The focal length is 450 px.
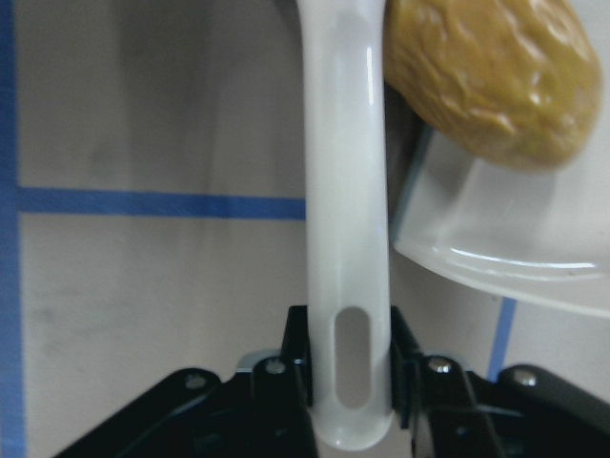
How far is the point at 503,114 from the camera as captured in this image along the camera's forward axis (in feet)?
0.52

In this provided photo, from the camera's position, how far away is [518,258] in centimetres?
23.3

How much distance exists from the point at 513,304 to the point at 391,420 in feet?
0.43

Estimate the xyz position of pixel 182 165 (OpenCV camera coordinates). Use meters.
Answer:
(-0.051, -0.025, 0.176)

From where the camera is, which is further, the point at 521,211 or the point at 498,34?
the point at 521,211

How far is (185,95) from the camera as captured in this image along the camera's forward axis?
0.560ft

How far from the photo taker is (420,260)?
0.708 ft

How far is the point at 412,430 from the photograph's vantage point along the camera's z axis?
0.12 metres

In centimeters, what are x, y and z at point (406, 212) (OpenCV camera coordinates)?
(4.4, -0.7, 20.8)

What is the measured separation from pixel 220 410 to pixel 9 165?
0.12 metres

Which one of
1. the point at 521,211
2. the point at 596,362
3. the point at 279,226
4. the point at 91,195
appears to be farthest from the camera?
the point at 596,362

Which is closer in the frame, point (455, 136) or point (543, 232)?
point (455, 136)

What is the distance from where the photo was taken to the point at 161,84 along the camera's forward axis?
0.550 ft

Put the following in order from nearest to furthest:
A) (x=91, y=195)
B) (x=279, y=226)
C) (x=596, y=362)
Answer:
(x=91, y=195)
(x=279, y=226)
(x=596, y=362)

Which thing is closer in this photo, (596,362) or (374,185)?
(374,185)

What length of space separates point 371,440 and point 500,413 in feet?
0.15

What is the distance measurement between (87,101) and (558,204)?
0.731 ft

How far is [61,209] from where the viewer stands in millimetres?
168

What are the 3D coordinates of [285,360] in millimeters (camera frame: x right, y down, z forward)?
(-7, 35, 117)

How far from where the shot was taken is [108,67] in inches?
6.35

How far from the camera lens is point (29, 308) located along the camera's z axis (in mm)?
173

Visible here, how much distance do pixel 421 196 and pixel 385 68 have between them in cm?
6.7

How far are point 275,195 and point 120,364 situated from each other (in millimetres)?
97
